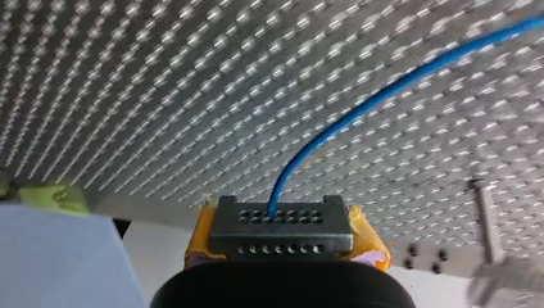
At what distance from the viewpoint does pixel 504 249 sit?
372 millimetres

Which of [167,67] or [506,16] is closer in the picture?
[506,16]

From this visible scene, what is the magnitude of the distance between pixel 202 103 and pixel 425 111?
17.2cm

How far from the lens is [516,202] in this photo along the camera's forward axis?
0.32 m

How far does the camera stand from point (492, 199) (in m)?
0.33

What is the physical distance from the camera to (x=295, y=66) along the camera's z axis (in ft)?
0.89

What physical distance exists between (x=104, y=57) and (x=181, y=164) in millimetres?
126

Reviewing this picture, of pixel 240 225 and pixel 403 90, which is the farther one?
pixel 403 90

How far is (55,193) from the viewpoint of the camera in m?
0.49

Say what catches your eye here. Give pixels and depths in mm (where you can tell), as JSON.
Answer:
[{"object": "perforated table", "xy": [128, 96], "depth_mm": 333}, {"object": "blue cable", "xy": [358, 109]}]

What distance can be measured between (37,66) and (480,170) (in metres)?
0.37

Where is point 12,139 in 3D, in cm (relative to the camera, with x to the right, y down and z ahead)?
(-28.8, -2.8, 42.6)

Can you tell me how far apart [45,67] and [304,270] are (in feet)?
1.10

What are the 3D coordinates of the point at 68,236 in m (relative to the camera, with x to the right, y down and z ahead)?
(-0.306, 0.107, 0.580)

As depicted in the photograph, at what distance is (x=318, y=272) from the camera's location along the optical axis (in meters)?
0.08

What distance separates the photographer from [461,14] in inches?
8.64

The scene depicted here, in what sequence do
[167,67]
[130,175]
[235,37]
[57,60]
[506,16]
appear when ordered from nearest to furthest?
[506,16]
[235,37]
[167,67]
[57,60]
[130,175]

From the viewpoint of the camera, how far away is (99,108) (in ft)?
1.16
